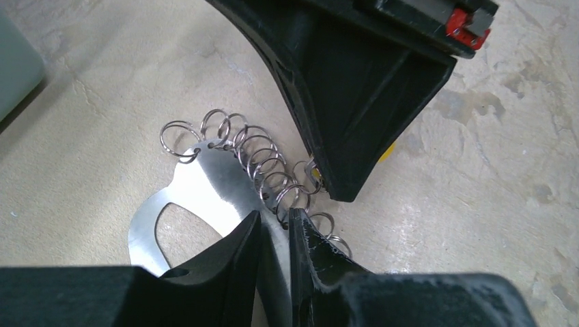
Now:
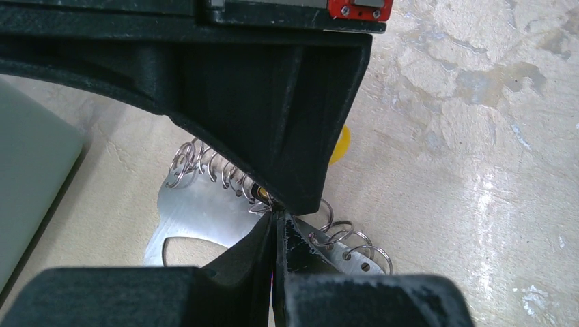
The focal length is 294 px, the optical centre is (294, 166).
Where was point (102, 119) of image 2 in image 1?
[72, 55]
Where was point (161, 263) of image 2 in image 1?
[123, 218]
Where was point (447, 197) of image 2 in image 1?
[419, 193]
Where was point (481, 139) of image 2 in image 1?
[452, 149]
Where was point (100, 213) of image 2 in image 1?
[53, 154]
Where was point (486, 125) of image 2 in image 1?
[457, 138]
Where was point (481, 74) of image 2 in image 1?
[457, 95]
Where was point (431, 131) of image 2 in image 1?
[412, 134]
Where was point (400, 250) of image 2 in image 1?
[374, 234]
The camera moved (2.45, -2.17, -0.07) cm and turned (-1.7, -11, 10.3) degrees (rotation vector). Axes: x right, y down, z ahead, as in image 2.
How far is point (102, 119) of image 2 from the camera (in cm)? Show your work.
In image 1: (72, 55)
Lens distortion: small
With the camera's turn undone = (72, 55) rotated by (1.7, 11, -10.3) degrees = (134, 91)
Disparity in x = 134 − 102 = 32 px
Pixels from centre = 134 − 294 = -160 px
Depth = (focal length × move right − pixels from centre × move ahead) ÷ disparity = (294 × 2.45 − (-160) × (-0.07)) ÷ 32 = (720.3 − 11.2) ÷ 32 = 709.1 ÷ 32 = 22.2 cm
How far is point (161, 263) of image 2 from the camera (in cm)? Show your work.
In image 1: (123, 218)
Lens distortion: small
With the camera's turn undone = (123, 218) rotated by (1.7, 11, -10.3) degrees = (202, 228)
Disparity in x = 202 − 161 = 41 px
Pixels from centre = 202 − 294 = -92 px
Depth = (focal length × move right − pixels from centre × move ahead) ÷ disparity = (294 × 2.45 − (-92) × (-0.07)) ÷ 41 = (720.3 − 6.44) ÷ 41 = 713.86 ÷ 41 = 17.4 cm
